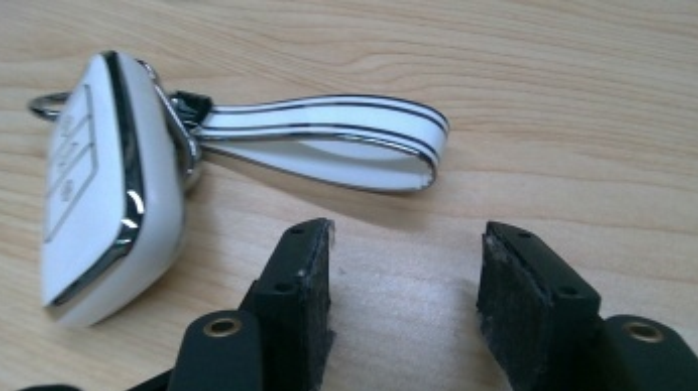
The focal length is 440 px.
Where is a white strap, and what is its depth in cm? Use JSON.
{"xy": [358, 142], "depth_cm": 11.3}
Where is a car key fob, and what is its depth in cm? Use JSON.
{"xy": [113, 196], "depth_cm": 9.5}
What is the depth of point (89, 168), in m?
0.10
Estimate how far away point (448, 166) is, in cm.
13.5
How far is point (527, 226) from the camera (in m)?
0.12
